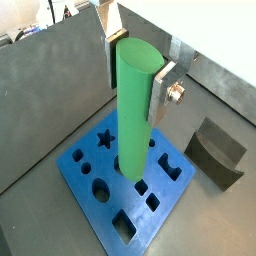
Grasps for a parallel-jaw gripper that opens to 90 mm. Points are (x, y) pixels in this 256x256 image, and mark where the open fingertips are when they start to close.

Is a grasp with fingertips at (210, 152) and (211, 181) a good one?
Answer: Yes

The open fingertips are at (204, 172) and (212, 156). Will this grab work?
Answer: Yes

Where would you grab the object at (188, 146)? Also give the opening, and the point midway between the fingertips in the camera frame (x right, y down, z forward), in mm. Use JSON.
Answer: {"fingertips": [[183, 148], [207, 145]], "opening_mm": 66, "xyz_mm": [181, 34, 399]}

